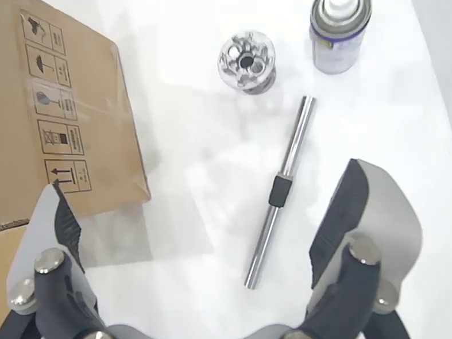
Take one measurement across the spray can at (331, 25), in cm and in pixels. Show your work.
True size ≈ 4.3 cm
Opposite edges: (310, 18), (363, 35)
Size in the image = √((363 − 310)² + (35 − 18)²) = 56 px
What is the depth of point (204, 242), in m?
0.35
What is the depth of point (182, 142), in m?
0.37
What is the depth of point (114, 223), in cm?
40.8
